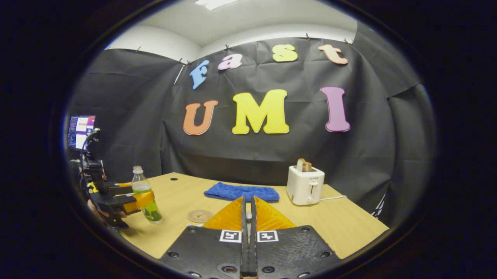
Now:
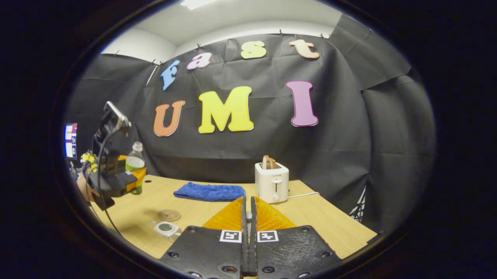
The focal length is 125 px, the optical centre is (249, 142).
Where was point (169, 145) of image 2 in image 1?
[199, 144]
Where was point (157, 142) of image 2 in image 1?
[187, 140]
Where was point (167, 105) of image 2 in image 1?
[198, 104]
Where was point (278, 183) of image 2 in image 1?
[314, 186]
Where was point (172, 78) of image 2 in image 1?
[202, 78]
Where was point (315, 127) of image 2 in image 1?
[346, 132]
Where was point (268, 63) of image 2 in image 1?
[300, 67]
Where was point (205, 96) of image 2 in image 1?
[239, 97]
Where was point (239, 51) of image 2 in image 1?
[270, 54]
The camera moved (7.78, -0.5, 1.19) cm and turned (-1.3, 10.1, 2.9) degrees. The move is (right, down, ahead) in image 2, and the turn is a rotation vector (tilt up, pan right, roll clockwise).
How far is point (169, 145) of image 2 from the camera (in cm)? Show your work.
In image 1: (199, 144)
Lens distortion: too large to triangulate
Depth ≈ 77.0 cm
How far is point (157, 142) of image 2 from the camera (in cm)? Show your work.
In image 1: (187, 140)
Lens distortion: too large to triangulate
Depth ≈ 78.6 cm
